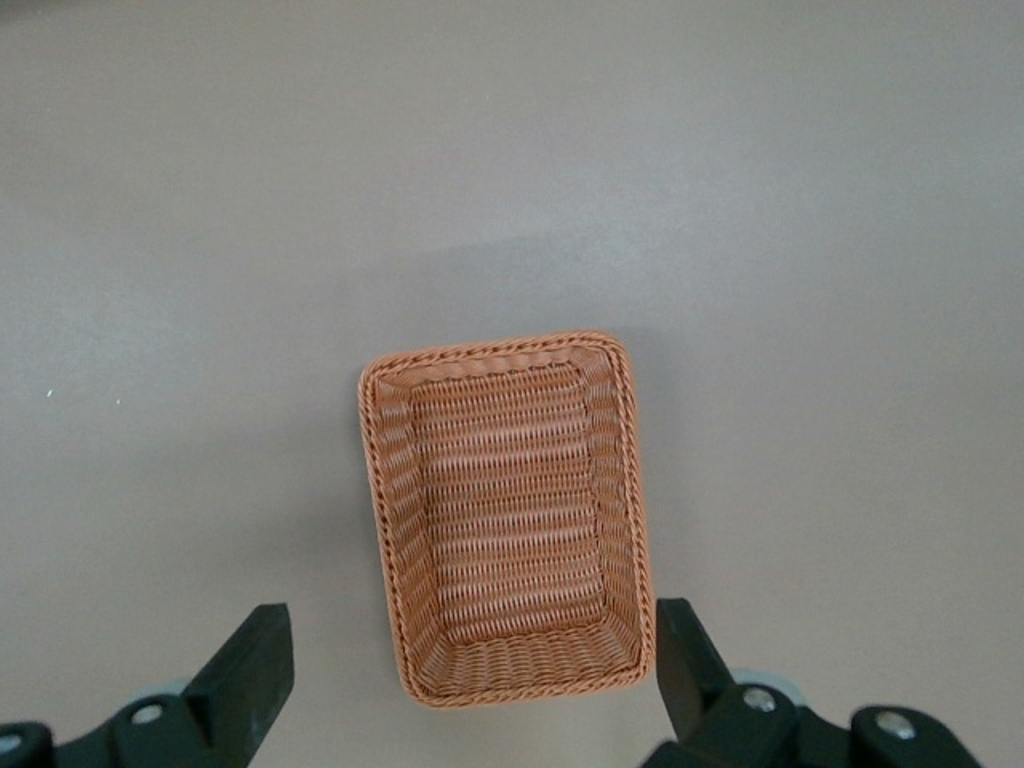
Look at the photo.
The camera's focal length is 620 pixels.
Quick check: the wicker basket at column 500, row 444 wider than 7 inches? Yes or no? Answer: yes
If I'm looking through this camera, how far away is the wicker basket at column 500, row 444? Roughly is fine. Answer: Roughly 61 centimeters from the viewpoint.
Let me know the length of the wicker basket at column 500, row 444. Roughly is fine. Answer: close to 34 centimeters
